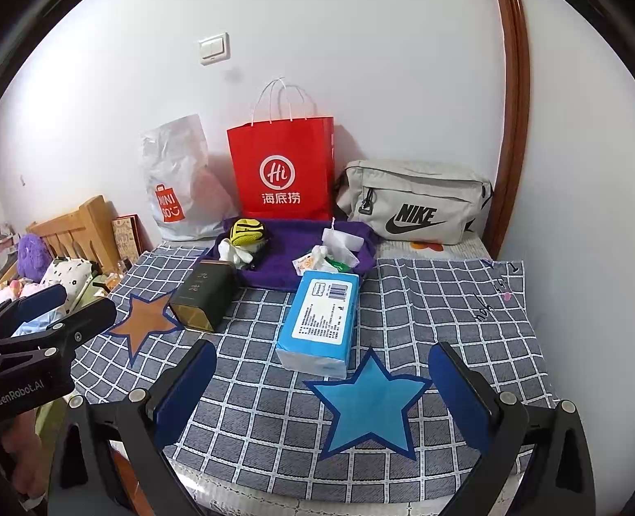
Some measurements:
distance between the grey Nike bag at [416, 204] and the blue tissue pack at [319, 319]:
35.4 centimeters
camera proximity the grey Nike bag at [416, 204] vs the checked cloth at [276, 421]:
the checked cloth
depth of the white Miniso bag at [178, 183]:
50.6 centimeters
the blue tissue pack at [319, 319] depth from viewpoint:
32.7 centimeters
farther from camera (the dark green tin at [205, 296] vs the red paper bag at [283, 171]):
the red paper bag
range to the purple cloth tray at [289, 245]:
57.7 centimeters
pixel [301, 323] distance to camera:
32.4 centimeters
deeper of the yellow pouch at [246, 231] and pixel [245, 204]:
pixel [245, 204]
